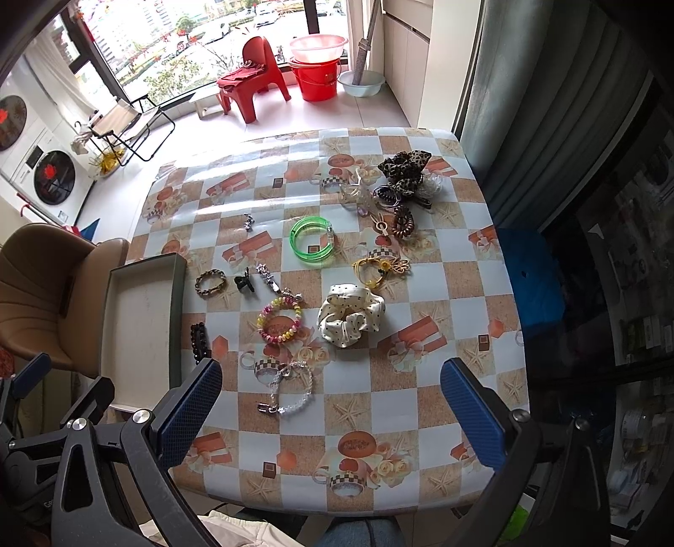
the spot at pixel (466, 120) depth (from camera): 419 mm
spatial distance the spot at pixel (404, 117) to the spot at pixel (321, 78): 596 mm
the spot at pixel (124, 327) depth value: 405 mm
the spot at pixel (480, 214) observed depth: 426 mm
